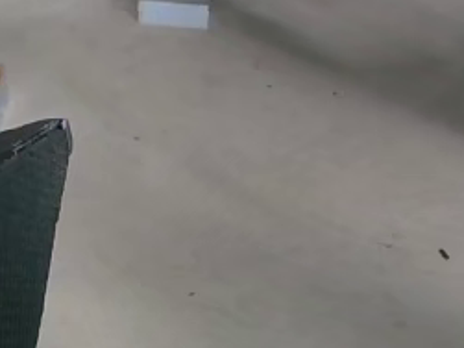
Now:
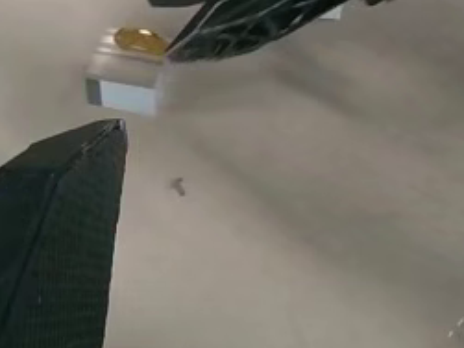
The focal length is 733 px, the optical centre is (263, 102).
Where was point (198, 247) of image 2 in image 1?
[48, 320]
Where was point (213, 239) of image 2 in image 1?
[68, 308]
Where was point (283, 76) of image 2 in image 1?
[146, 97]
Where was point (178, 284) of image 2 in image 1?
out of view
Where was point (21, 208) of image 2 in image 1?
on the gripper
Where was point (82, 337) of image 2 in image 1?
on the gripper
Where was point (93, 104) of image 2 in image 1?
out of view
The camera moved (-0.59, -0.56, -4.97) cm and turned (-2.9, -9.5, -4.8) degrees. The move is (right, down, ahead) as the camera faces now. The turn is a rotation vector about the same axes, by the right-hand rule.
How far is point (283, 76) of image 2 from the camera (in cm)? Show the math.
Same point in image 1: (146, 97)
Lens distortion: small
With the camera's turn undone = (146, 97) rotated by (2.9, 9.5, 4.8) degrees = (271, 55)
Shift in y = 55 - 76 = -21 px
Pixels from centre = 55 - 102 = -47 px
Depth = (focal length · move down - pixels from centre · move ahead) / shift = (733 · (-0.56) - (-47) · (-4.97)) / (-21) = (-410.48 - 233.59) / (-21) = -644.07 / (-21) = 30.7 cm
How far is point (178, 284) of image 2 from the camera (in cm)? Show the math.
Same point in image 1: out of view, so can't triangulate
Estimated depth ≈ 23.8 cm
